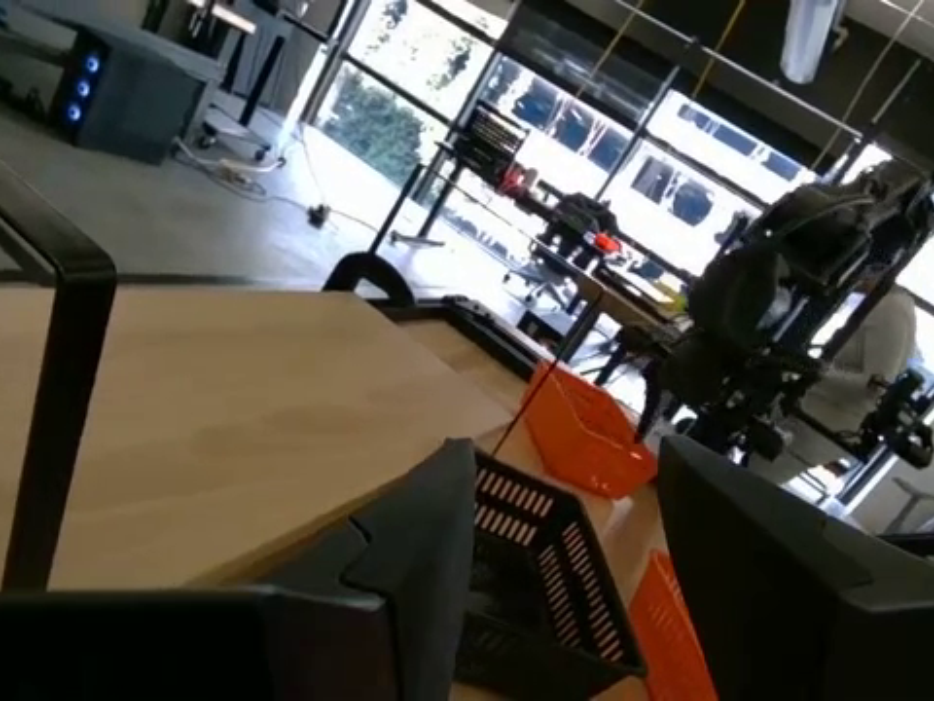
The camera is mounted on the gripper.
Prompt: How far above or below the gripper's pointing line is the black basket seen at (541, 555) in the wrist camera image, in mm? Answer in a sentence.
Response: Measured in the wrist cam image, the black basket seen at (541, 555)'s vertical distance from the end effector's aim line is 226 mm down.

Prompt: Robot self-check: advance 450 mm in gripper direction; still short of the black basket seen at (541, 555)? Answer yes or no.
Response: no

